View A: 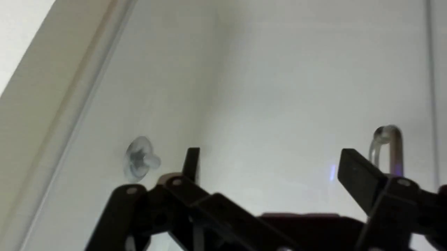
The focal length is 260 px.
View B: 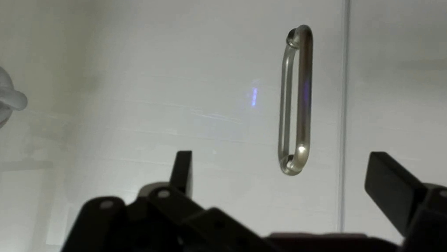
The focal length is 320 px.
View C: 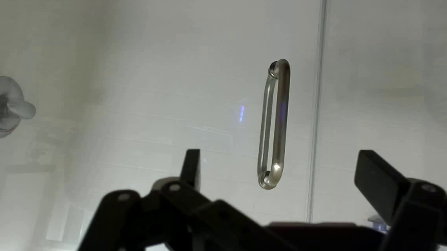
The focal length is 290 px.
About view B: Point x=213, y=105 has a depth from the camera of 115 cm.
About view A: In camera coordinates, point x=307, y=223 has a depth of 9 cm.
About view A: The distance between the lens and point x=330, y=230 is 9 cm.
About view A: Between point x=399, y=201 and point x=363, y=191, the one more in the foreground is point x=399, y=201.
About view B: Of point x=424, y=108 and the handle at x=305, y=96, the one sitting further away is point x=424, y=108.
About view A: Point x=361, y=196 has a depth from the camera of 13 cm.
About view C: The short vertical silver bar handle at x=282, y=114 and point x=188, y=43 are 83 cm apart.
